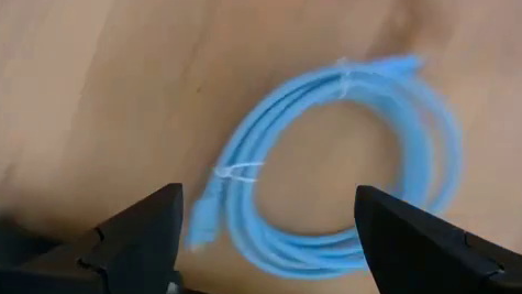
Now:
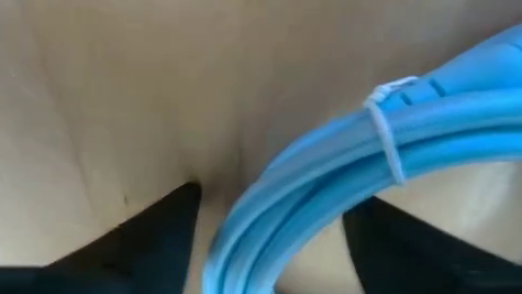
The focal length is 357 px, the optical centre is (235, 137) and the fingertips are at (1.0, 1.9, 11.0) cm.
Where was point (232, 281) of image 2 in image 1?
[240, 151]
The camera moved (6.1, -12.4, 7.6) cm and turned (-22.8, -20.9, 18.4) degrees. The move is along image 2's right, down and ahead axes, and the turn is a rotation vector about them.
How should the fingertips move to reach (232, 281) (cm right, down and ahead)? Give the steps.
Same point in image 1: (240, 151)
Lens distortion: small
With the camera's turn undone = (240, 151) rotated by (22.8, 20.9, -18.4) degrees = (361, -27)
Disparity in y = -27 - 281 = -308 px
Pixels from centre = -27 - 137 = -164 px
Depth = (focal length * move down - pixels from centre * move ahead) / disparity = (357 * (-12.4) - (-164) * 7.6) / (-308) = (-4426.8 - (-1246.4)) / (-308) = -3180.4 / (-308) = 10.3 cm
Right of the camera = (x - centre x) * depth / focal length = (232 - 235) * 10.3 / 357 = -0.1 cm
Down from the camera = (y - centre y) * depth / focal length = (281 - 137) * 10.3 / 357 = 4.2 cm
From the fingertips = (right, down, depth) - fingertips = (-0.1, 4.2, 10.3) - (1.0, 1.9, 11.0) = (-1.1, 2.3, -0.7) cm
Between the fingers? no
